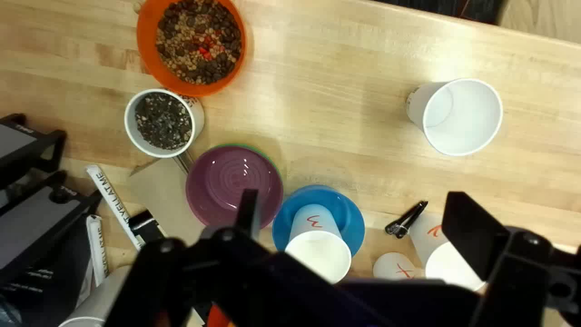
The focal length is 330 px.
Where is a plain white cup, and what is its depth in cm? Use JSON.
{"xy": [464, 120], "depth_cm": 39.6}
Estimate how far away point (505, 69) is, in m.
0.418
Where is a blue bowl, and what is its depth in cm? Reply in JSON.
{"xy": [347, 214], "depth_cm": 44.9}
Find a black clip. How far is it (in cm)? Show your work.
Position in the image: (406, 220)
Opposite edges: (390, 235), (424, 209)
Apparent size = √((424 - 390)² + (235 - 209)²) = 43 px
True size ≈ 6.1 cm
Distance from the camera = focal length × true size / apparent size = 330 × 6.1 / 43 = 46.8 cm
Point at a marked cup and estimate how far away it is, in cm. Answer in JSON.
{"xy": [313, 222], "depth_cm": 40.8}
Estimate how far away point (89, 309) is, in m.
0.416
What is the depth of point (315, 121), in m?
0.437
